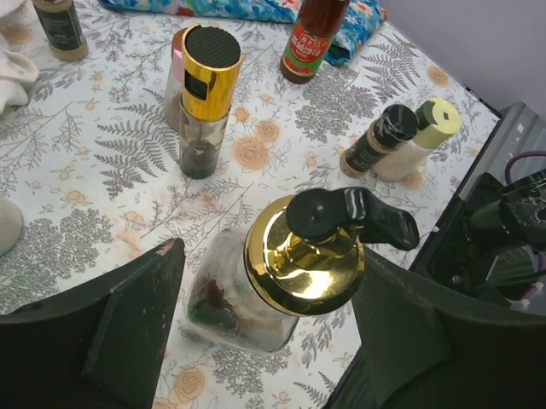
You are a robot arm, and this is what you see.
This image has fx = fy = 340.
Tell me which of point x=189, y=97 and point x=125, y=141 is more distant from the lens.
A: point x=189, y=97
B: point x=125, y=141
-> B
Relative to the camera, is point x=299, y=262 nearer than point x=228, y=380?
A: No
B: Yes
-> B
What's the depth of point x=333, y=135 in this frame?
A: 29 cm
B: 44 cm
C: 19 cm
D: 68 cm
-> B
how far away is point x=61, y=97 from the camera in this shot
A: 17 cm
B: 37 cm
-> B
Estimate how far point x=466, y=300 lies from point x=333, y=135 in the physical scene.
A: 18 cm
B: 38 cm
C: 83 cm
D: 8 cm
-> B
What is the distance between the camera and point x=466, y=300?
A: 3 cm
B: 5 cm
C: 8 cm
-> C
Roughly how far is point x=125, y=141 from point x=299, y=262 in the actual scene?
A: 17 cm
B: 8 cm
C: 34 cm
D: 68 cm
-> C
